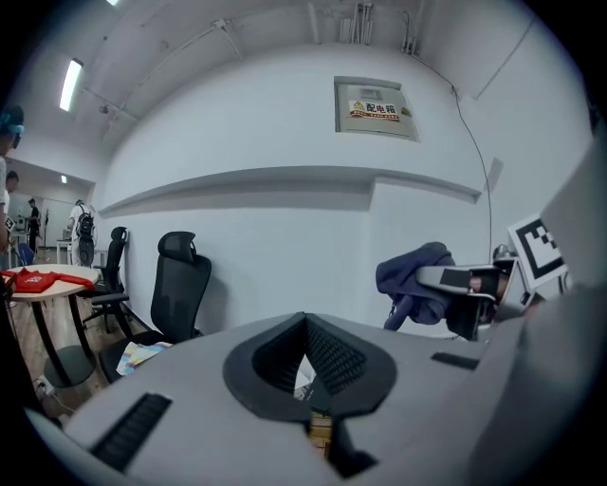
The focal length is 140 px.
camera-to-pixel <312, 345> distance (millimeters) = 93
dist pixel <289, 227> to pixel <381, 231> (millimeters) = 462
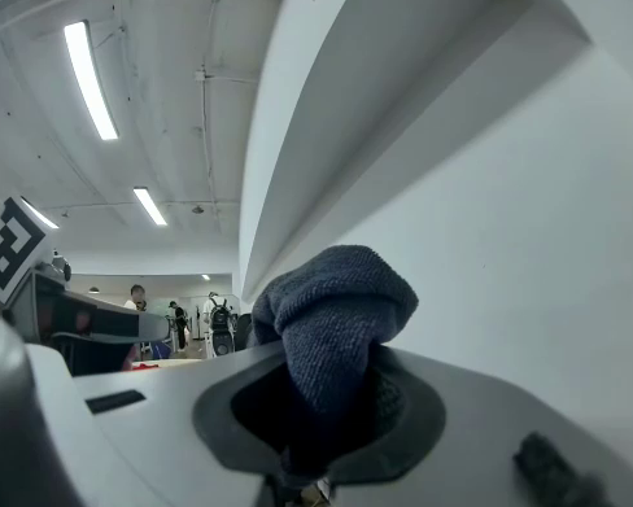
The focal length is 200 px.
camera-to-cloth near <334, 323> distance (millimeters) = 72
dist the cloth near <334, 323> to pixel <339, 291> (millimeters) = 13
